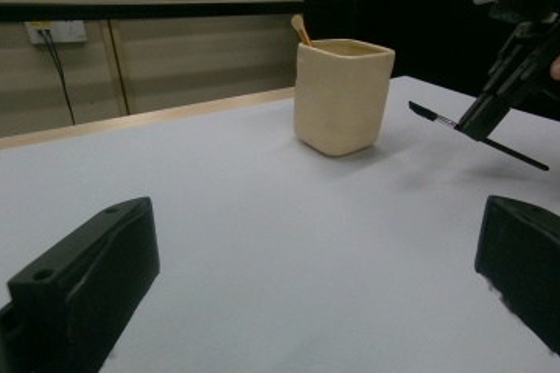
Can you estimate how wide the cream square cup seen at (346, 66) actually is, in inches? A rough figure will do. 4 inches
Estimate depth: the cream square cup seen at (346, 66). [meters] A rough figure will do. 0.32 meters
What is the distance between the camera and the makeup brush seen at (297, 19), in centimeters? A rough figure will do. 35 centimeters
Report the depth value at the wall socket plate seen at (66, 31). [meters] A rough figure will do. 1.19 meters
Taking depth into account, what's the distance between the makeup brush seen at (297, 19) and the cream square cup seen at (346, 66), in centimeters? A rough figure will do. 8 centimeters
